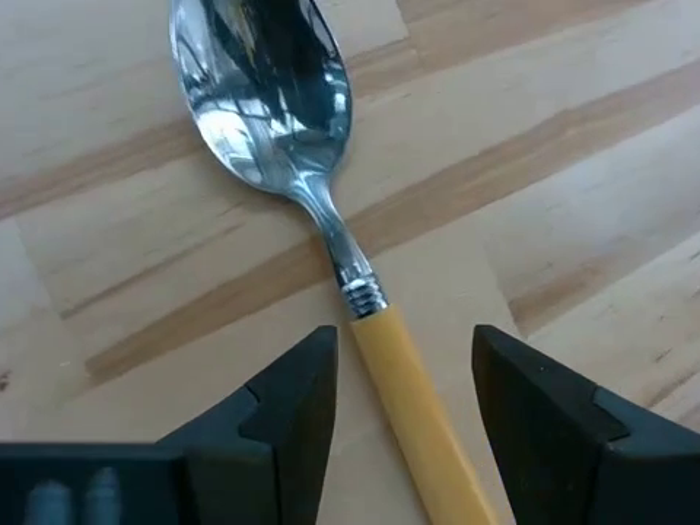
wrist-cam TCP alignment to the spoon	left: 3.7 centimetres, up: 6.1 centimetres
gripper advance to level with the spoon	3.3 centimetres
